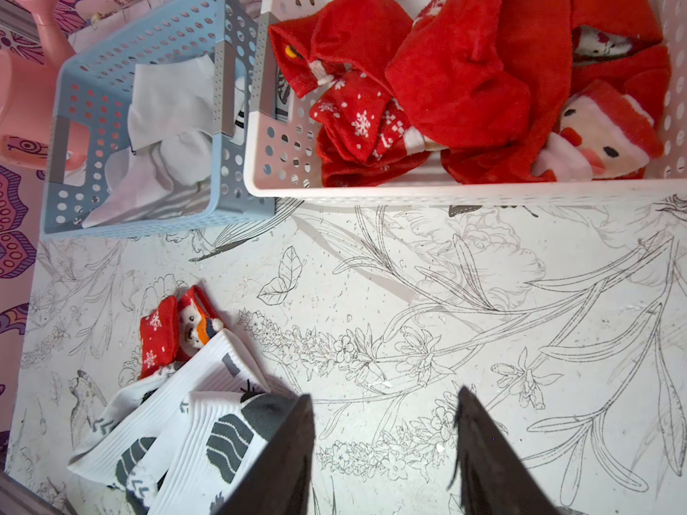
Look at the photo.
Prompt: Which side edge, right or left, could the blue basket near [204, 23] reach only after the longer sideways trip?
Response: Right.

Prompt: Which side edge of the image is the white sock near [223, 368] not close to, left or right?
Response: Right.

